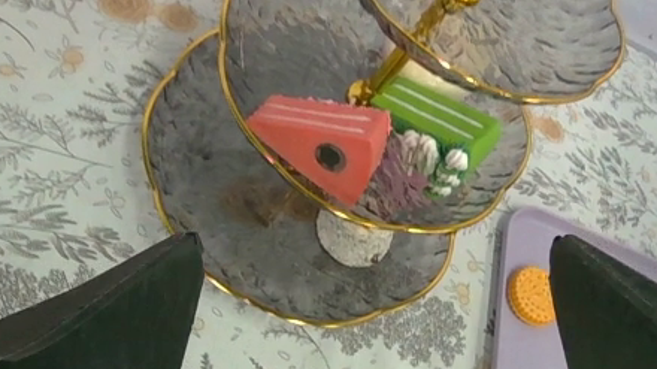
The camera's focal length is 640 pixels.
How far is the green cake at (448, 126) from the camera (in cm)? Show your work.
Physical span ≈ 7.3 cm
Edge pixels: (382, 89), (490, 150)
Span in pixels = √((490 - 382)² + (150 - 89)²) = 124 px
Distance from the camera = focal length × physical span / span in pixels = 640 × 7.3 / 124 = 37.7 cm
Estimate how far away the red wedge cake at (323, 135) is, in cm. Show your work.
Physical span ≈ 7.2 cm
Edge pixels: (263, 103), (378, 164)
Span in pixels = √((378 - 263)² + (164 - 103)²) = 130 px
Distance from the camera = focal length × physical span / span in pixels = 640 × 7.2 / 130 = 35.4 cm
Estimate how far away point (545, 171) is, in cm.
60.2
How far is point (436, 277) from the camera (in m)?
0.448
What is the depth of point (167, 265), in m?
0.127
